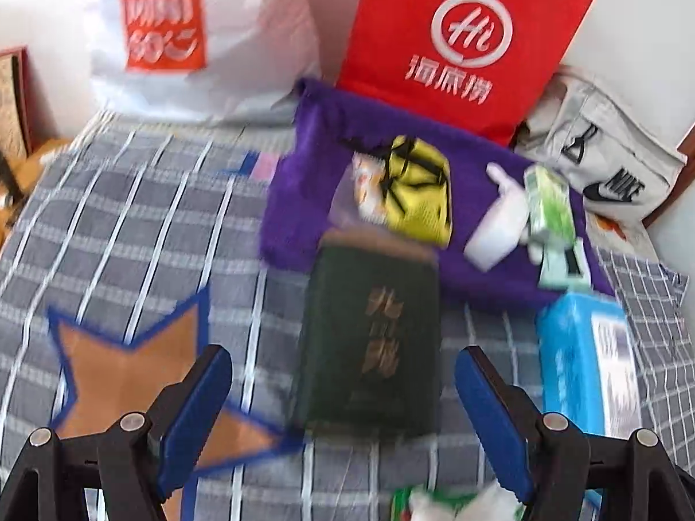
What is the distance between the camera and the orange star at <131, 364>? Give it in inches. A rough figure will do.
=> The orange star at <131, 364> sits about 8 in away.
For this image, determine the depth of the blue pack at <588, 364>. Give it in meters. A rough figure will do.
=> 0.22 m or so.
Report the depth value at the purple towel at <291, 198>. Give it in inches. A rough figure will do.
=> 9 in, roughly.
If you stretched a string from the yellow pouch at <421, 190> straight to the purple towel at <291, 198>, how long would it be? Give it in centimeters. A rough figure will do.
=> Best guess: 14 cm.
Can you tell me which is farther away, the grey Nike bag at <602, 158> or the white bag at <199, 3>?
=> I'd go with the grey Nike bag.
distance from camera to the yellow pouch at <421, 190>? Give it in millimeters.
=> It's 315 mm away.
